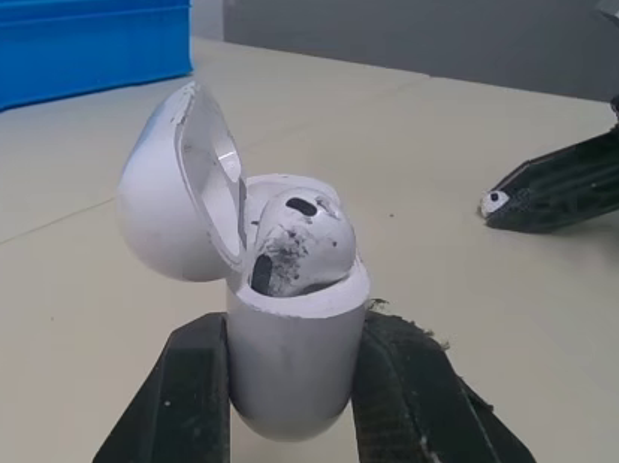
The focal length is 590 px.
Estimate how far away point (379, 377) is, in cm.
7.6
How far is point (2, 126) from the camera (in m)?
0.461
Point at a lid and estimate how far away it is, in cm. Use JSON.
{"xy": [180, 197], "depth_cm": 7.6}
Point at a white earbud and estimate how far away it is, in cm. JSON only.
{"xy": [304, 254], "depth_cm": 7.6}
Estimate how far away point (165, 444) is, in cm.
6.5
